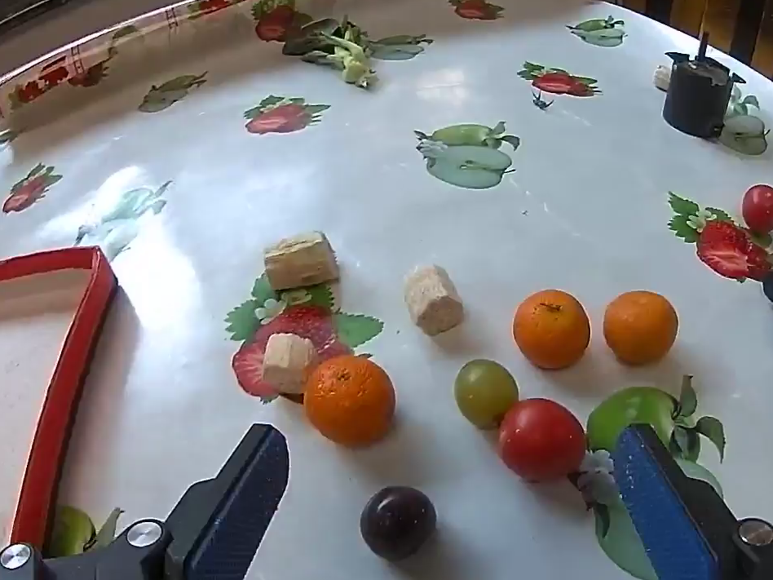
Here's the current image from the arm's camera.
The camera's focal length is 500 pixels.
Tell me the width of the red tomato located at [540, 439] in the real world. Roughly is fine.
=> Approx. 33 mm
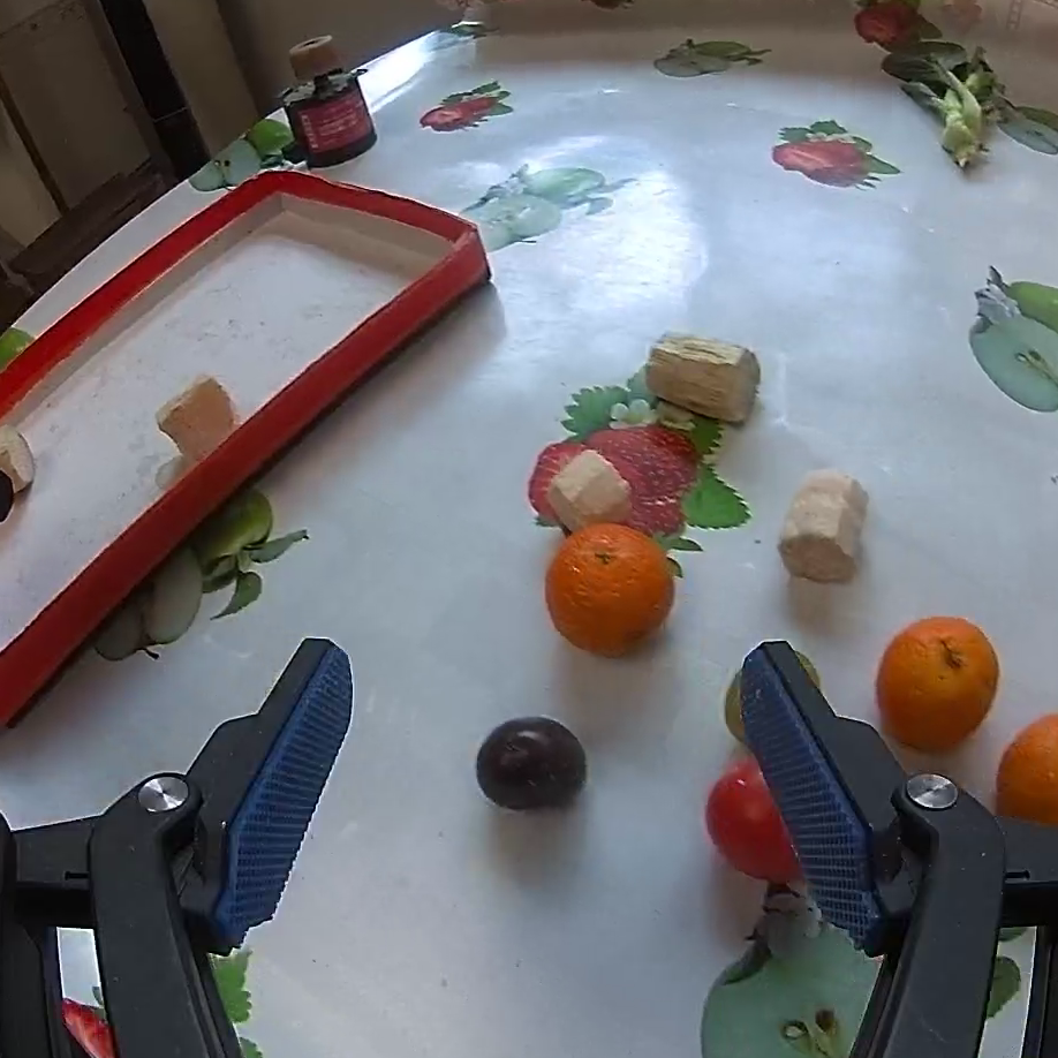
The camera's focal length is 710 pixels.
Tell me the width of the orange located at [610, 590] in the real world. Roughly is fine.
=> Approx. 34 mm
